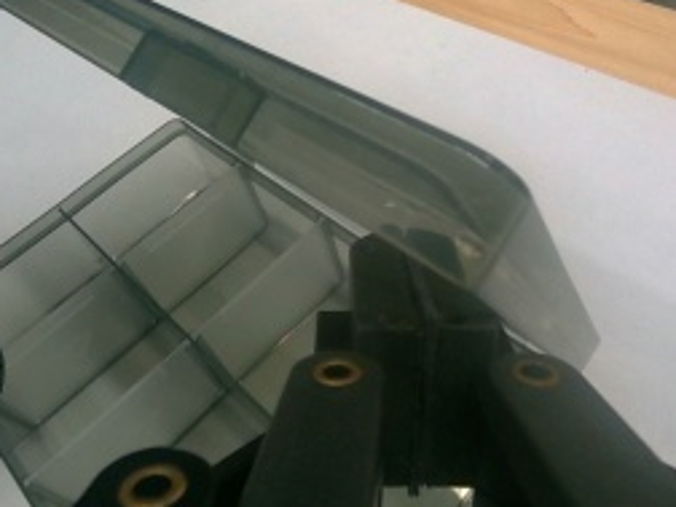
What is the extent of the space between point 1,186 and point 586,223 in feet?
0.991

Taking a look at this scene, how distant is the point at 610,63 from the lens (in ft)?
1.083

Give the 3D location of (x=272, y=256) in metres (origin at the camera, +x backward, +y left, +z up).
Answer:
(-0.260, 0.029, -0.001)

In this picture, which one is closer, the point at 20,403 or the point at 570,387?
the point at 570,387

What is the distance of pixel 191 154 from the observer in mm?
273

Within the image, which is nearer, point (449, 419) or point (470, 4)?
point (449, 419)

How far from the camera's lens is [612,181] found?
254mm

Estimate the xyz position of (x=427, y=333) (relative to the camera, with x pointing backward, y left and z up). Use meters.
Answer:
(-0.079, -0.012, -0.011)

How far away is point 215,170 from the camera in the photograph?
0.280 m

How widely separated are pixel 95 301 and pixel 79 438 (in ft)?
0.186

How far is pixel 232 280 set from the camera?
0.256m

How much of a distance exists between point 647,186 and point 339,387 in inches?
8.98

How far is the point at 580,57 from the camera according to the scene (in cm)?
33.6

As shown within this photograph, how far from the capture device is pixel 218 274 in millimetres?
258

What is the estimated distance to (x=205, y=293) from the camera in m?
0.254

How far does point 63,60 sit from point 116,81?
5.6 centimetres

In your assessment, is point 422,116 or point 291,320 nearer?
point 291,320
